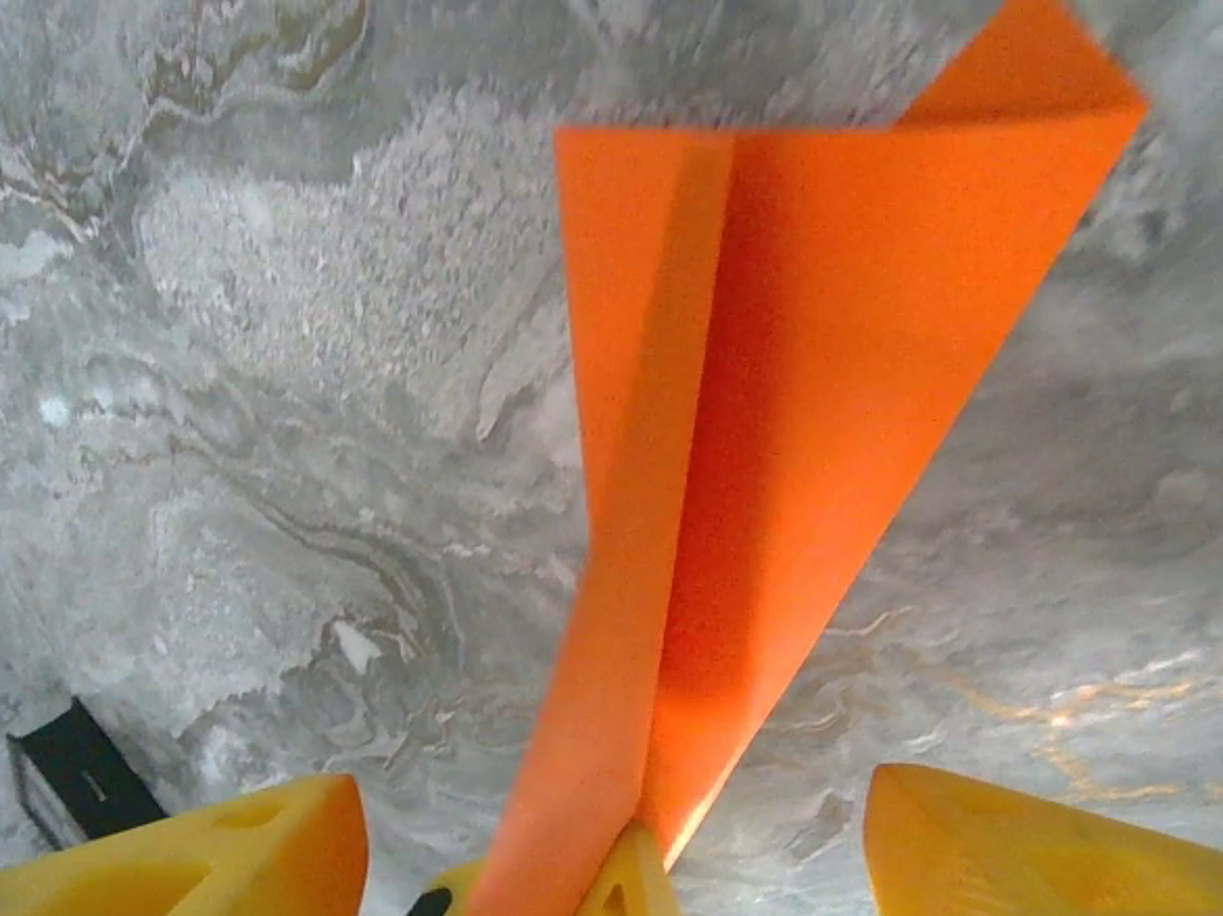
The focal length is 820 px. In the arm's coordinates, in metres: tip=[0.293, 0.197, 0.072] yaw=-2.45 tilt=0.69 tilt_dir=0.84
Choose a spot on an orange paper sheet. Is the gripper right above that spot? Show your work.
Orange paper sheet: at (794, 301)
Where the gripper would land: (817, 598)
Error right in the image: about -0.009 m
Error up in the image: about 0.045 m
Image right, in the arm's axes = (cos(yaw), sin(yaw)) = (cos(-2.45), sin(-2.45)) = (-0.770, -0.638)
Image up, in the arm's axes = (-sin(yaw), cos(yaw)) = (0.638, -0.770)
Move = error right * image right + error up * image up = -0.009 * (-0.770, -0.638) + 0.045 * (0.638, -0.770) = (0.036, -0.029) m
Goal = tip + move = (0.293, 0.197) + (0.036, -0.029) = (0.329, 0.168) m
Length of the move = sqrt(0.036^2 + (-0.029)^2) = 0.046 m
Lined up (within 0.02 m)? 0.046 >= 0.02, so no
